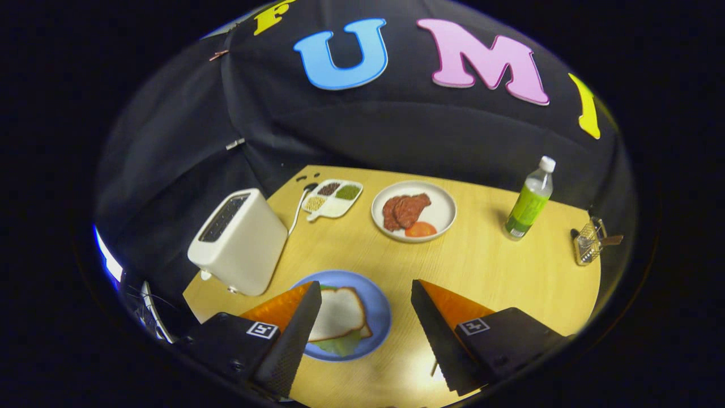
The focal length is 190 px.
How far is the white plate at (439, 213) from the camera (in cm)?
46.5
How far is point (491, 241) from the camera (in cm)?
34.1
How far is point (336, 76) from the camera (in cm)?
42.1
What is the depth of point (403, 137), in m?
0.530
